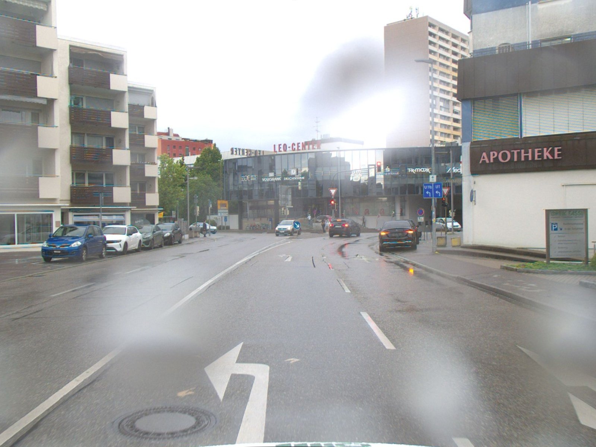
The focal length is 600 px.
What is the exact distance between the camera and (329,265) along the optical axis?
20854 millimetres

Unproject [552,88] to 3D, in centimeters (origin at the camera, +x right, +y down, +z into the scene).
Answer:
(1199, -607, 2843)

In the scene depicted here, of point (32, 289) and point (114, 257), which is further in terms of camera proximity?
point (114, 257)

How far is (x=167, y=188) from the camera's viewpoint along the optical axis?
232 ft

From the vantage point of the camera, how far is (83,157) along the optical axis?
44.3 metres

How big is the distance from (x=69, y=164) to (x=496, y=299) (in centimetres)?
3836

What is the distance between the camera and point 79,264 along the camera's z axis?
2396 centimetres

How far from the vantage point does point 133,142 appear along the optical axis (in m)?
58.4

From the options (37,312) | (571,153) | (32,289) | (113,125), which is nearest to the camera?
(37,312)

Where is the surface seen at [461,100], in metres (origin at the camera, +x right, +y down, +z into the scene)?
(8.36, -5.99, 30.84)

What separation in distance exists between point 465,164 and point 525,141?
10.0 feet

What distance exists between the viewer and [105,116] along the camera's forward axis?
45.5 metres

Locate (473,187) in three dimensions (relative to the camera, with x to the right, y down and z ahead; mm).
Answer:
(8814, -1710, 30314)

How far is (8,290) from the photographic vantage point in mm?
14550

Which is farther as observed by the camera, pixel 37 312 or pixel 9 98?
pixel 9 98

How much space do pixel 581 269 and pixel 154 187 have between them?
5001 centimetres

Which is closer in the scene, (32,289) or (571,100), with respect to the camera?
(32,289)

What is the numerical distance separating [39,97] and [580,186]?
28960 mm

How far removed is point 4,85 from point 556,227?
101 ft

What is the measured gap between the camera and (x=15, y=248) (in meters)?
33.5

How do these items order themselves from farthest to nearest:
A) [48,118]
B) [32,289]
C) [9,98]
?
[48,118]
[9,98]
[32,289]

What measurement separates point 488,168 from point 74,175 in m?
31.0

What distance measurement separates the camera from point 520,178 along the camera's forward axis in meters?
29.3
